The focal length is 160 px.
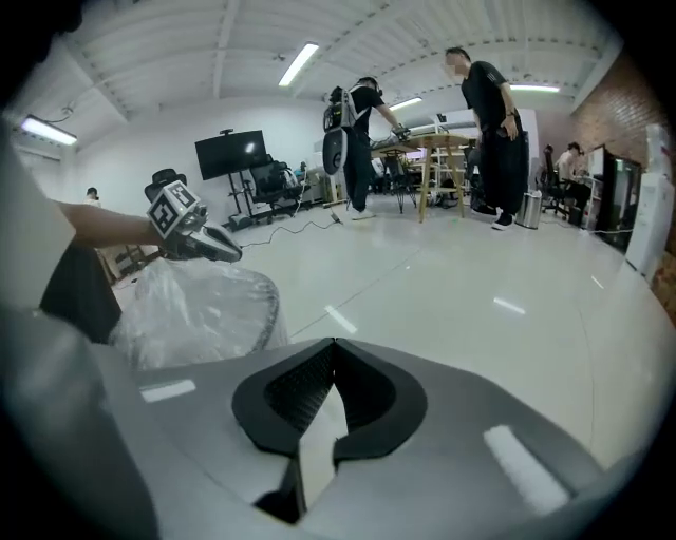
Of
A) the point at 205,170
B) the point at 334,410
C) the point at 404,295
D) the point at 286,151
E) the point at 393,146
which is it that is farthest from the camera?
the point at 286,151

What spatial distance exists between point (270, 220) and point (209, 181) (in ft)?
5.075

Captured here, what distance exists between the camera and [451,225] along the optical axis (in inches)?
43.83

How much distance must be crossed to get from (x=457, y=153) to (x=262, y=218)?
15.805 ft

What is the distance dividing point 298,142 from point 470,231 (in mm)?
3692

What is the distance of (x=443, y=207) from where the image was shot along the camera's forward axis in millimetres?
1753

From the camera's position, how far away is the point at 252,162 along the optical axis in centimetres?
224.7

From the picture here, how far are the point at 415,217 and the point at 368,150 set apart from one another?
81.0cm

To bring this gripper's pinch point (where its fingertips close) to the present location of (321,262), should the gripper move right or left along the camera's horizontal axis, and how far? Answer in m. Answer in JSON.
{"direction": "left", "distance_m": 0.082}

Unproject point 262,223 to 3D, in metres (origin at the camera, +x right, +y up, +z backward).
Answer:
(-1.277, 0.700, -2.492)

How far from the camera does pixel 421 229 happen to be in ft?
3.623

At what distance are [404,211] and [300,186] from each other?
1.966m

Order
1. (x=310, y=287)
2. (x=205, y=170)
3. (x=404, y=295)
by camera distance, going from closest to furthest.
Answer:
(x=404, y=295)
(x=310, y=287)
(x=205, y=170)

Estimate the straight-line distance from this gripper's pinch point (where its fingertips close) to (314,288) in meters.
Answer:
0.539

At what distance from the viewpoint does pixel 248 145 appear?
221.1 centimetres

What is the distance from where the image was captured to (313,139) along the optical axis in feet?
10.277

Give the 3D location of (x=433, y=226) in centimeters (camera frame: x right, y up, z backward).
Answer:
(75.6, 30.3, -113.2)

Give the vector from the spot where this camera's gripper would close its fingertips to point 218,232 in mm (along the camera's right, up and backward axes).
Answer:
(-252, 122, -185)

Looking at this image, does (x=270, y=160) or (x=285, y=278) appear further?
(x=270, y=160)

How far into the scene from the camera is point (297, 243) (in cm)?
122.4

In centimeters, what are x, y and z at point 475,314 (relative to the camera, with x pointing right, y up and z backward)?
(40.9, -15.0, -37.4)

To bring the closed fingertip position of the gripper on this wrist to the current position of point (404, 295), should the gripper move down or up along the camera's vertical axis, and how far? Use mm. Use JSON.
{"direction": "down", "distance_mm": 55}

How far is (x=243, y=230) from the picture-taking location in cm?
226.8

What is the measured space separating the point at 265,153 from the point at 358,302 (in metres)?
3.190

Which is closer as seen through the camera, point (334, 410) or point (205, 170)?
point (334, 410)

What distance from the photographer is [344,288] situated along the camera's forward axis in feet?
2.001

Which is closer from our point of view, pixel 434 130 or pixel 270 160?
pixel 270 160
